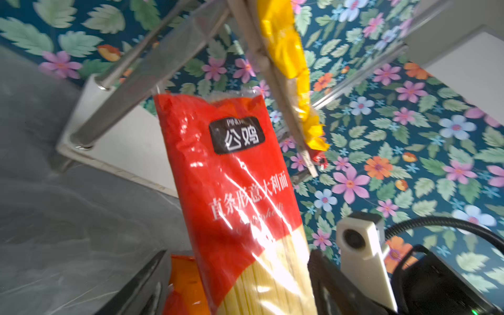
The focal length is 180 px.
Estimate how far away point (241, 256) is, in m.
0.13
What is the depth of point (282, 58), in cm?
17.4
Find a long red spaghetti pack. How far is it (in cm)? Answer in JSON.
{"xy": [239, 177], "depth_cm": 14.2}
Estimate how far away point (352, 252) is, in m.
0.18
